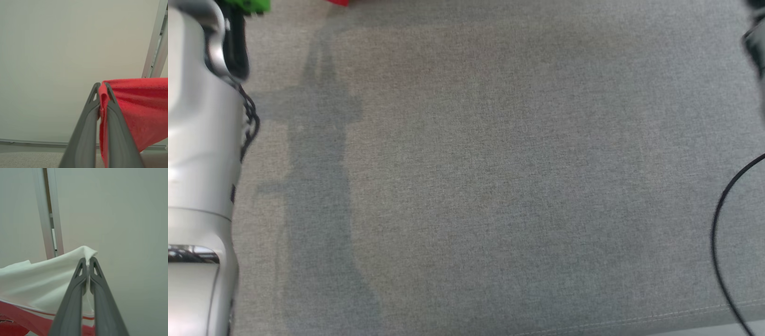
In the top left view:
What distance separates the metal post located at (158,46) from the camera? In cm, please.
about 38.3 centimetres
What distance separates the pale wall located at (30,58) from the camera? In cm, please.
about 47.0 centimetres
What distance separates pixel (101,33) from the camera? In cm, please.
about 39.3 centimetres
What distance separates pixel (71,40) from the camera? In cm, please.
about 41.8 centimetres
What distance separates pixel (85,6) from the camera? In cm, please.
about 36.8 centimetres
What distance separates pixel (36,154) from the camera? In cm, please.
about 34.9 centimetres
